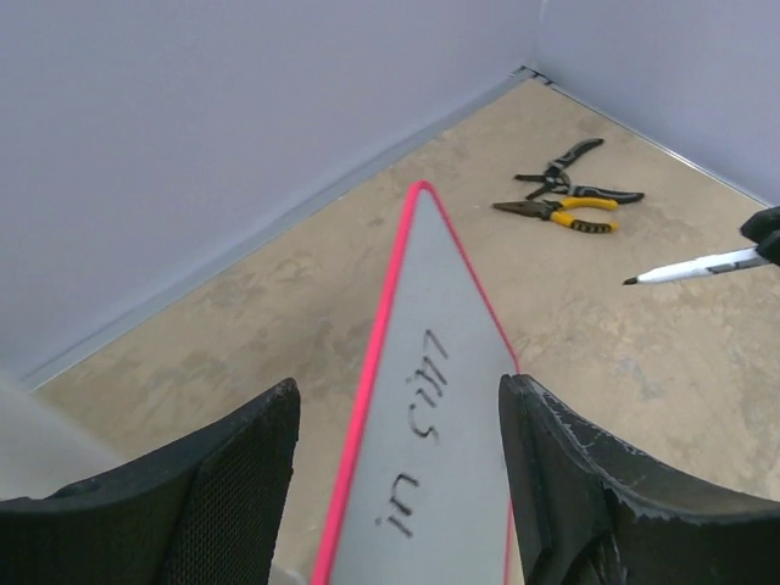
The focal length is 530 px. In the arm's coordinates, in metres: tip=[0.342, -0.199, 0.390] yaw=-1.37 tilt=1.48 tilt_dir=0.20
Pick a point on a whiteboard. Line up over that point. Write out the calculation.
Whiteboard: pixel (418, 514)
Going straight down, the gripper lands at: (421, 531)
Offset right in the picture ≈ -0.002 m
Offset up in the picture ≈ 0.007 m
Picture right, in the arm's axes = (cos(yaw), sin(yaw)) = (cos(-1.37), sin(-1.37)) = (0.199, -0.980)
Picture up, in the arm's axes = (-sin(yaw), cos(yaw)) = (0.980, 0.199)
Move = offset right × picture right + offset up × picture up = -0.002 × (0.199, -0.980) + 0.007 × (0.980, 0.199) = (0.006, 0.003) m
Goal = tip + move = (0.342, -0.199) + (0.006, 0.003) = (0.348, -0.196) m
Distance to move = √(0.006² + 0.003²) = 0.007 m
Lined up to begin with (within 0.02 m)? 0.007 < 0.02, so yes
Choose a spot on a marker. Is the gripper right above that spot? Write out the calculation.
Marker: pixel (734, 261)
Going straight down, the gripper lands at: (421, 531)
Offset right in the picture ≈ 0.153 m
Offset up in the picture ≈ 0.095 m
Picture right, in the arm's axes = (cos(yaw), sin(yaw)) = (cos(-1.37), sin(-1.37)) = (0.199, -0.980)
Picture up, in the arm's axes = (-sin(yaw), cos(yaw)) = (0.980, 0.199)
Move = offset right × picture right + offset up × picture up = 0.153 × (0.199, -0.980) + 0.095 × (0.980, 0.199) = (0.124, -0.131) m
Goal = tip + move = (0.342, -0.199) + (0.124, -0.131) = (0.466, -0.330) m
Distance to move = √(0.124² + (-0.131)²) = 0.180 m
Lined up (within 0.02 m)? 0.180 ≥ 0.02, so no
